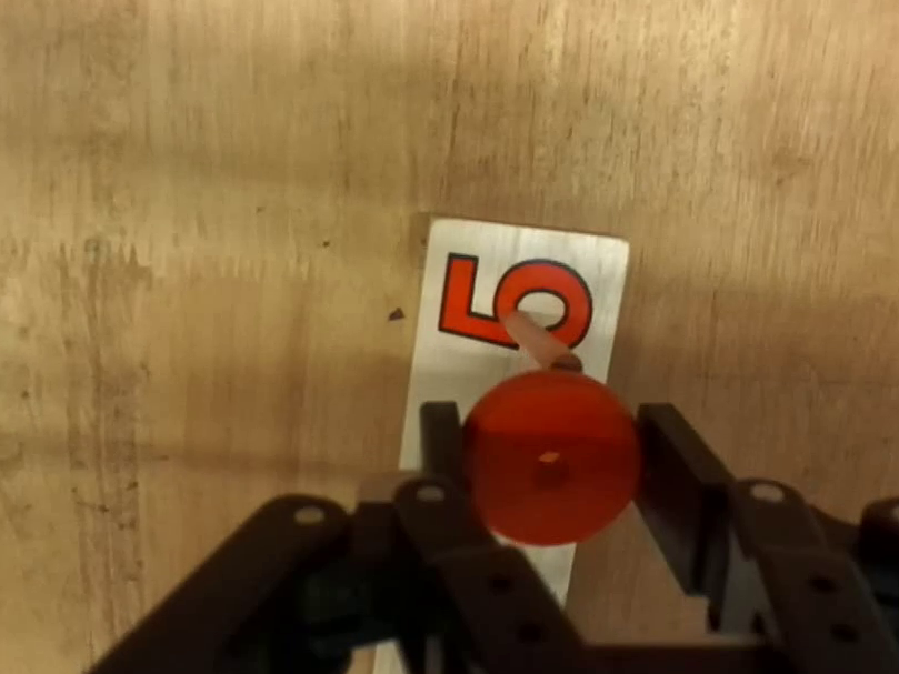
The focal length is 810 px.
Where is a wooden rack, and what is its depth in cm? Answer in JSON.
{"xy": [457, 372], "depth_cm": 23.1}
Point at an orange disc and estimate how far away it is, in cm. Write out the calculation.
Location: (551, 418)
Opposite edges: (551, 370), (551, 544)
Size in the image = 544 - 370 = 174 px
Real size ≈ 3.5 cm
Distance = focal length × real size / size in the image = 810 × 3.5 / 174 = 16.3 cm
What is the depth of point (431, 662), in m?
0.106
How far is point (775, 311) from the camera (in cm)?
23.2
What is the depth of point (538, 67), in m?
0.215
